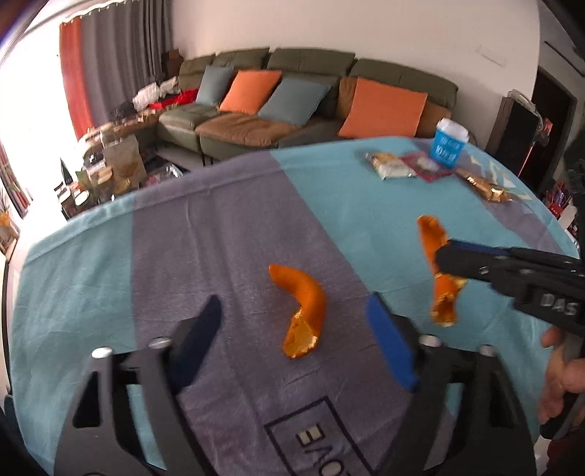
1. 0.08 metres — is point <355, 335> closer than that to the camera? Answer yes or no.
no
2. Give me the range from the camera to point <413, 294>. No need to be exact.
about 15 centimetres
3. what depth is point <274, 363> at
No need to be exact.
about 11 centimetres
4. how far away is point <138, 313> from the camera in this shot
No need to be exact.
about 12 centimetres
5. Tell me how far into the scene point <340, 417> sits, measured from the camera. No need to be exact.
about 9 centimetres
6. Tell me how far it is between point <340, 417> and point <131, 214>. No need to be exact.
about 24 centimetres
